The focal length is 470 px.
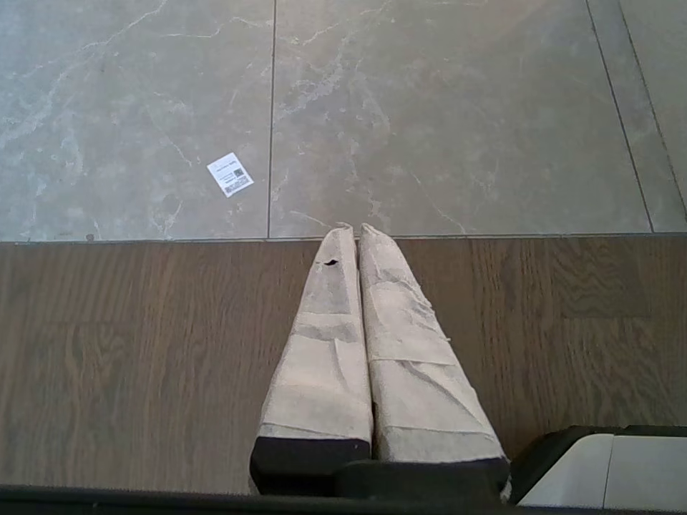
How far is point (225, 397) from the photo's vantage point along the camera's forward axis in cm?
64.9

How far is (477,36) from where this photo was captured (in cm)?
91.9

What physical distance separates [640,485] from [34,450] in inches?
28.12

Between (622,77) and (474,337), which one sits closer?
(474,337)

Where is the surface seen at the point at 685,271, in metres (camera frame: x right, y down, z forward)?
(0.532, 0.022, 0.764)

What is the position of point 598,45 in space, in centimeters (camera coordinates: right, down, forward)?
(48.2, -40.4, 92.3)

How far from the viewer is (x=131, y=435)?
623 mm

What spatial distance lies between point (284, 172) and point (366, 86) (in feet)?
0.767

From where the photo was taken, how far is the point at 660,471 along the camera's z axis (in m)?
0.413

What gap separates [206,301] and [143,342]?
109 mm

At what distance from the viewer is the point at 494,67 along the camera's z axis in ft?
2.928

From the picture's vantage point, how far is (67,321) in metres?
0.670

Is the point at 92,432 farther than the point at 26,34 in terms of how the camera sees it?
No

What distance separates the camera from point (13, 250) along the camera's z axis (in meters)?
0.703

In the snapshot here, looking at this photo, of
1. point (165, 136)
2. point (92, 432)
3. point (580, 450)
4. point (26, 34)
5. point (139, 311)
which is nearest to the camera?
point (580, 450)

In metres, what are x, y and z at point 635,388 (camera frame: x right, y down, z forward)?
(0.417, 0.189, 0.694)

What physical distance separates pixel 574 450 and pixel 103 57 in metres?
0.964

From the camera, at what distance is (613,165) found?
826mm

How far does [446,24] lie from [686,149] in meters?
0.472

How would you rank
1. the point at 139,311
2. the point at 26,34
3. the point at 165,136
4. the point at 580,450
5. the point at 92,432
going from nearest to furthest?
the point at 580,450
the point at 92,432
the point at 139,311
the point at 165,136
the point at 26,34

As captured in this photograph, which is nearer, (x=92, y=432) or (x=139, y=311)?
(x=92, y=432)

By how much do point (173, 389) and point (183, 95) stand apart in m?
0.523

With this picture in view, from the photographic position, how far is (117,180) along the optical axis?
0.761m
